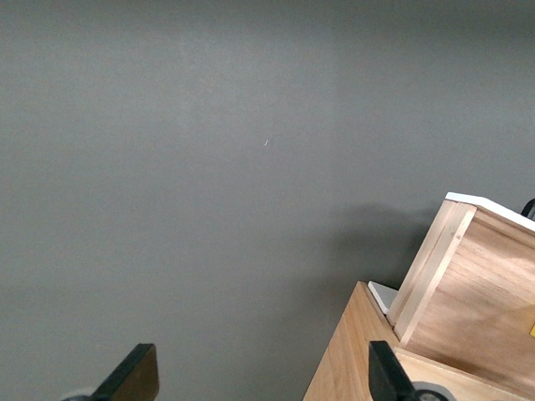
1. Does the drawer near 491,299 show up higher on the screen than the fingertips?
yes
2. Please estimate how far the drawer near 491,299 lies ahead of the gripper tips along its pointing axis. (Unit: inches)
11.3
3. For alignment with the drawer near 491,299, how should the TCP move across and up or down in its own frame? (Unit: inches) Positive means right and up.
(10.5, -2.0)
